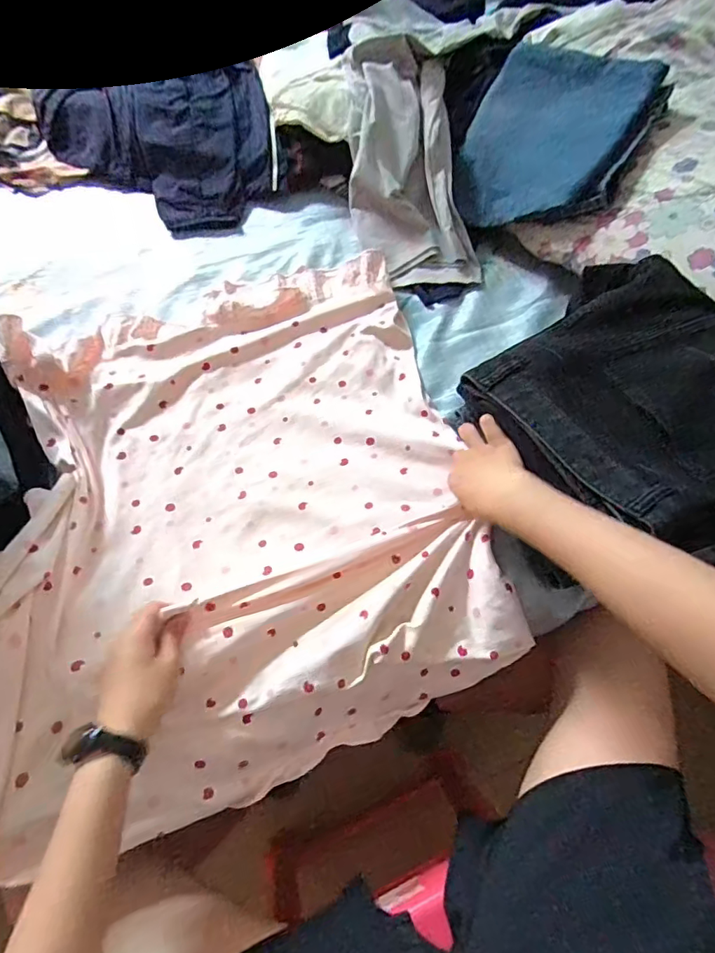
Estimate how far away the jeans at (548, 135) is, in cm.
66.1
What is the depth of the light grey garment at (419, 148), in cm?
72.0
